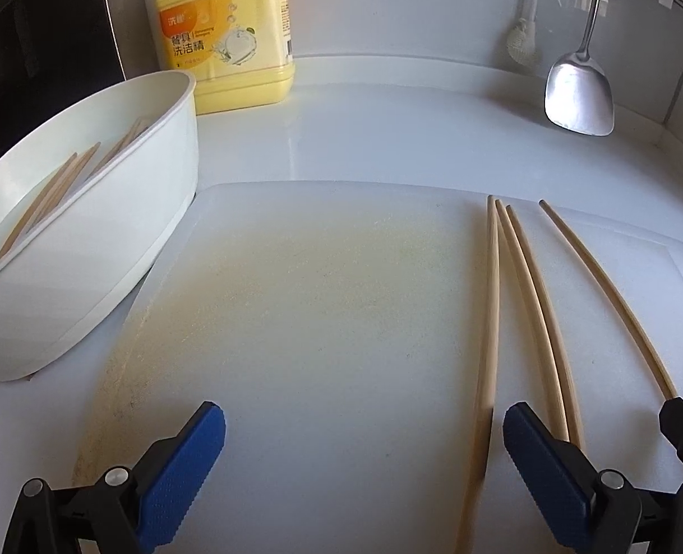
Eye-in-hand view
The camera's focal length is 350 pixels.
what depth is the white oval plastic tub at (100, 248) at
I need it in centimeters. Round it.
13cm

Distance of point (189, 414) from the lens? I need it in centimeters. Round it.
12cm

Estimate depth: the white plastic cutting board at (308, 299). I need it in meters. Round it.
0.15m

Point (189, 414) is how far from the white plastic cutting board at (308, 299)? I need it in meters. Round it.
0.07m

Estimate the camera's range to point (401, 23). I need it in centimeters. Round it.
32cm

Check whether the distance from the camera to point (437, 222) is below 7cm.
no

